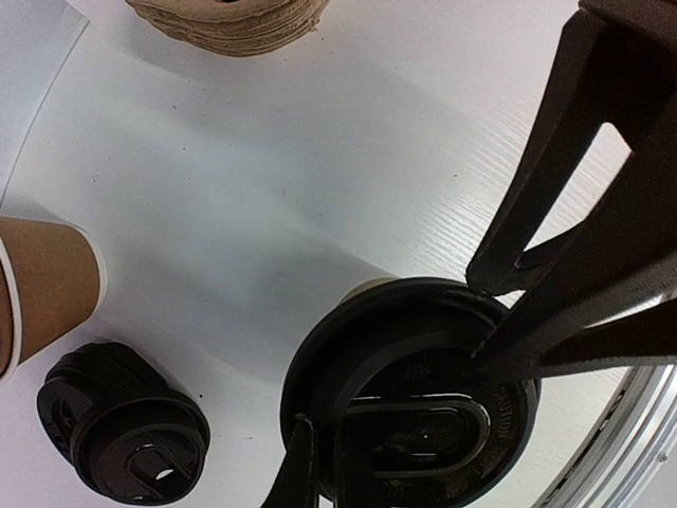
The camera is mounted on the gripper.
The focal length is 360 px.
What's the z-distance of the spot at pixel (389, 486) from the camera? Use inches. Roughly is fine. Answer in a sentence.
The spot at pixel (389, 486) lies at roughly 4 in from the camera.
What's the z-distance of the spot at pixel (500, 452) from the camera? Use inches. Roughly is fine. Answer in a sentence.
The spot at pixel (500, 452) lies at roughly 4 in from the camera.
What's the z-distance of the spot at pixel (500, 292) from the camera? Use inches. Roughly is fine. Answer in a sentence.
The spot at pixel (500, 292) lies at roughly 4 in from the camera.
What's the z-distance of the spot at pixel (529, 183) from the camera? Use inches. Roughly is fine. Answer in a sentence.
The spot at pixel (529, 183) lies at roughly 3 in from the camera.
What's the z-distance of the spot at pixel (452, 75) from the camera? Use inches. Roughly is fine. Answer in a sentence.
The spot at pixel (452, 75) lies at roughly 7 in from the camera.
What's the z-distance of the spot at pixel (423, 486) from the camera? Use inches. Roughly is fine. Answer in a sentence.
The spot at pixel (423, 486) lies at roughly 4 in from the camera.
